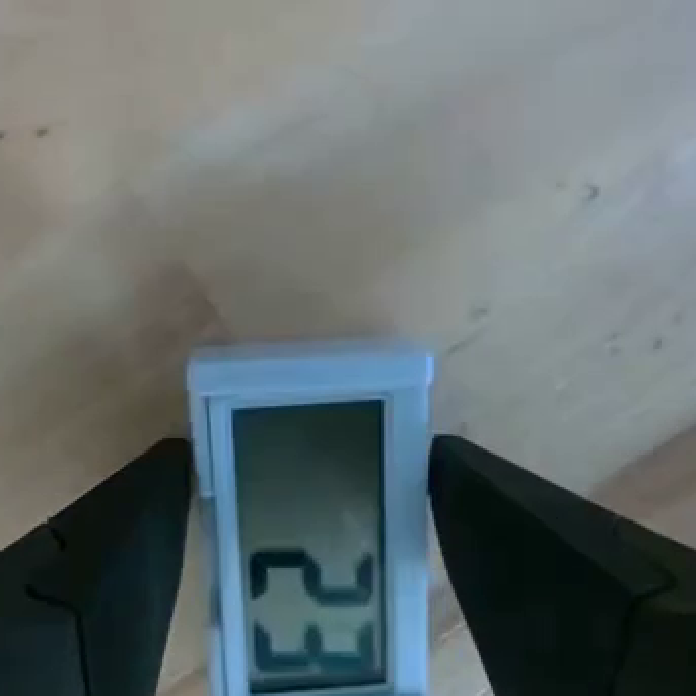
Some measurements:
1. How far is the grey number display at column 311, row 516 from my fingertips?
It measures 1.4 centimetres.
